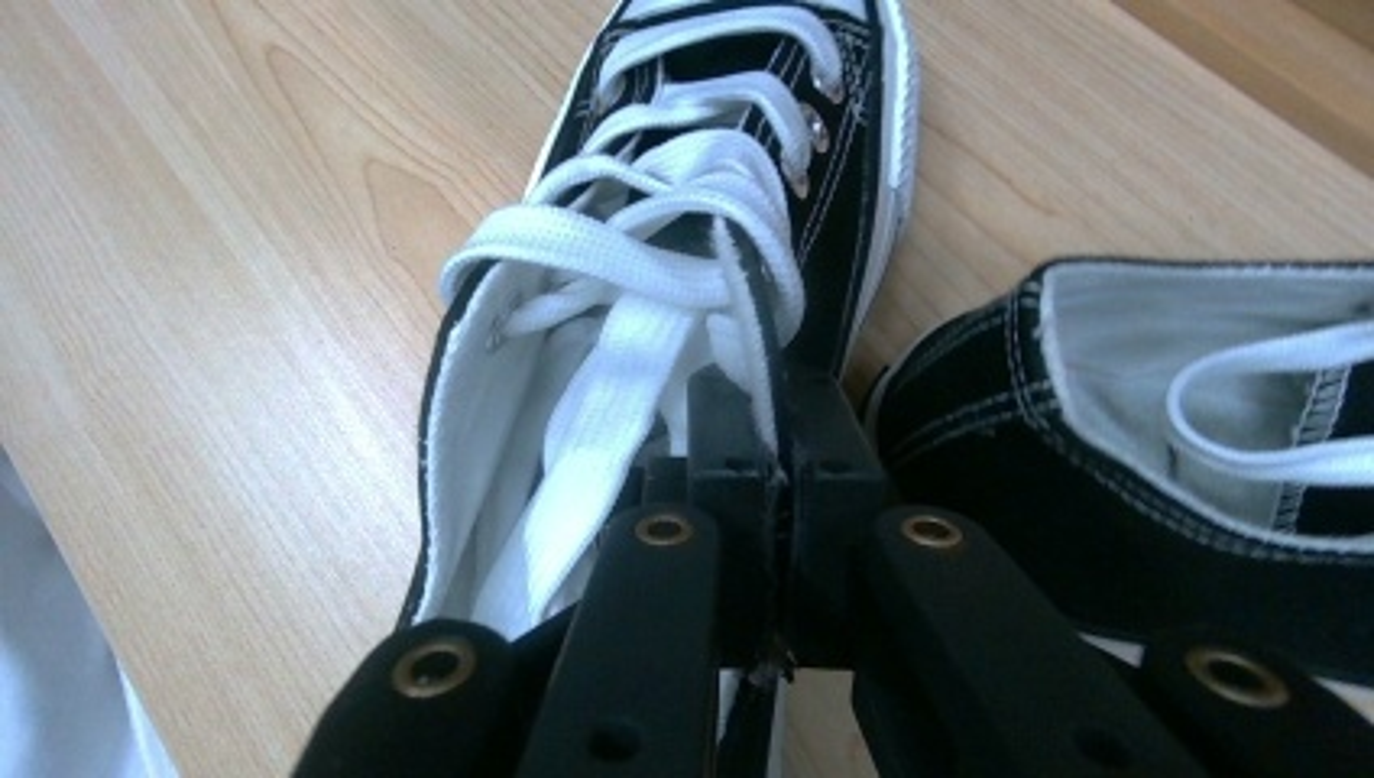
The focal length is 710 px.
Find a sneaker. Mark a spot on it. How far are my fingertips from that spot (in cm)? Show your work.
Where the fingertips would meet: at (741, 429), depth ≈ 11.2 cm
Sneaker: at (1174, 510), depth ≈ 9.9 cm
Forward = object depth - fingertip depth = 9.9 - 11.2 = -1.3 cm
Right of the fingertips ≈ 6.0 cm
Down from the fingertips ≈ 1.1 cm
Straight-line distance = sqrt(forward^2 + right^2 + down^2) = sqrt((-1.3)^2 + 6.0^2 + 1.1^2) = 6.2 cm
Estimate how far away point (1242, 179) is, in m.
0.19
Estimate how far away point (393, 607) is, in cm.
17.3
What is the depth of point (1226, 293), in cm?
11.4
